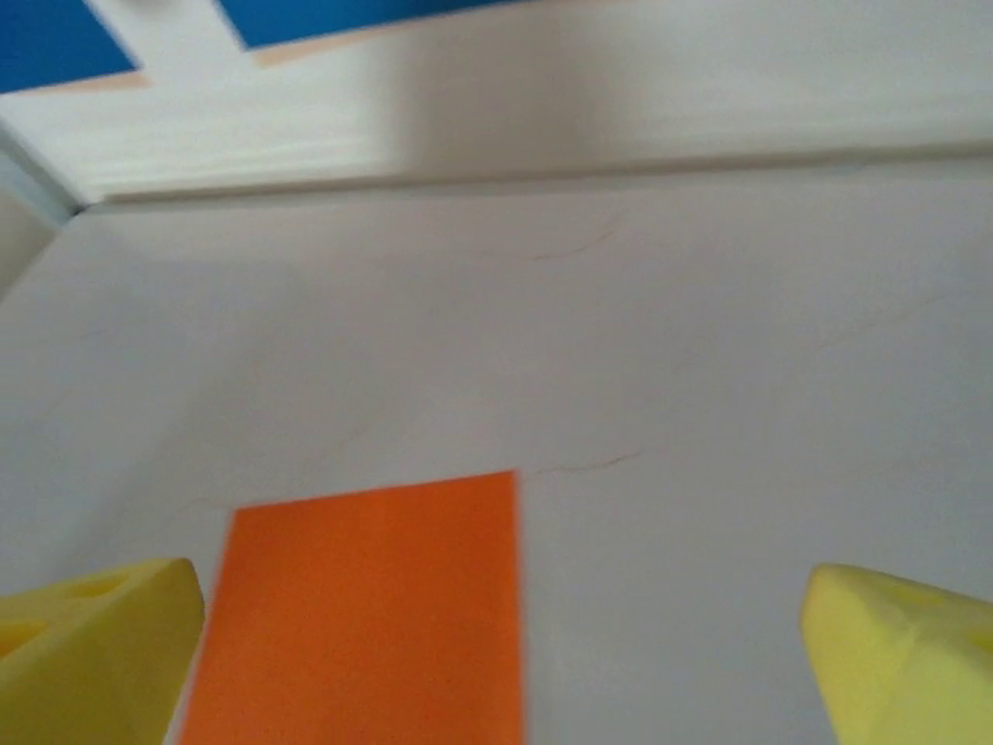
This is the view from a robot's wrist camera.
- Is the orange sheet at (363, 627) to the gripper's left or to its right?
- left
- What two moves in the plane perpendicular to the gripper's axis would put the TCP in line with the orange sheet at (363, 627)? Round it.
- left by 0.07 m and down by 0.20 m
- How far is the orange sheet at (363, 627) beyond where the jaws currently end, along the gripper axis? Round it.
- 0.16 m
